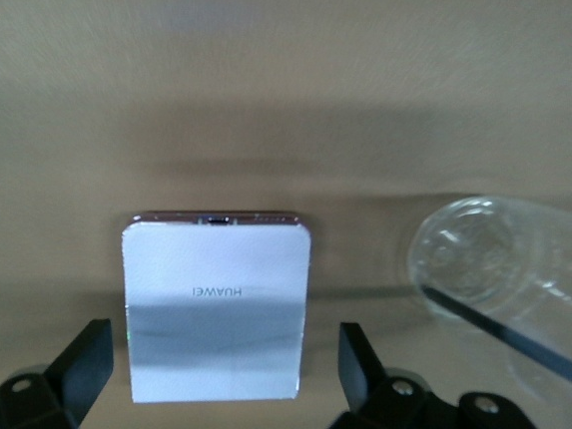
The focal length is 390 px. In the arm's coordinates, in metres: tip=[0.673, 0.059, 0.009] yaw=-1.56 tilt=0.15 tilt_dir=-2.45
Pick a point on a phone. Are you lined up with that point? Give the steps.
Phone: at (215, 309)
Going straight down, the gripper lands at: (229, 329)
Gap right in the image ≈ -0.006 m
Gap up in the image ≈ 0.010 m
Image right, in the arm's axes = (cos(yaw), sin(yaw)) = (cos(-1.56), sin(-1.56)) = (0.011, -1.000)
Image up, in the arm's axes = (-sin(yaw), cos(yaw)) = (1.000, 0.011)
Move = gap right × image right + gap up × image up = -0.006 × (0.011, -1.000) + 0.010 × (1.000, 0.011) = (0.010, 0.006) m
Goal = tip + move = (0.673, 0.059) + (0.010, 0.006) = (0.683, 0.065) m
Length of the move = √(0.010² + 0.006²) = 0.012 m
Lined up (within 0.02 m)? 0.012 < 0.02, so yes
